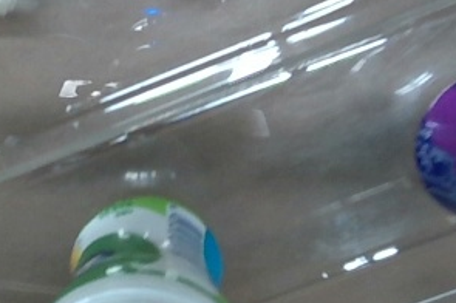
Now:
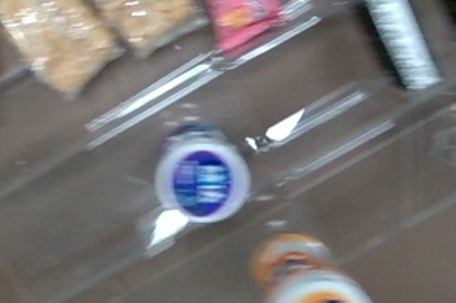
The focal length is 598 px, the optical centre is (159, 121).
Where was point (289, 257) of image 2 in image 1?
out of view
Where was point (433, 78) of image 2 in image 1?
out of view
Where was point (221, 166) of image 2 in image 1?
out of view
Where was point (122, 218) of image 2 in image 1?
[237, 244]
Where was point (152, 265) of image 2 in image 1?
out of view
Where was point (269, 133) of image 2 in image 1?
out of view
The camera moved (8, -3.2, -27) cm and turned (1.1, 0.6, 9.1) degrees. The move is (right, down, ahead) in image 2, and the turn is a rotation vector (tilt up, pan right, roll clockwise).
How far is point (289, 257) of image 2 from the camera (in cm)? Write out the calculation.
In image 1: out of view, so can't triangulate
Depth by eye ≈ 38.5 cm
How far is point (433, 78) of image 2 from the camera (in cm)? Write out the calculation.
In image 1: out of view, so can't triangulate
Depth by eye ≈ 40.7 cm
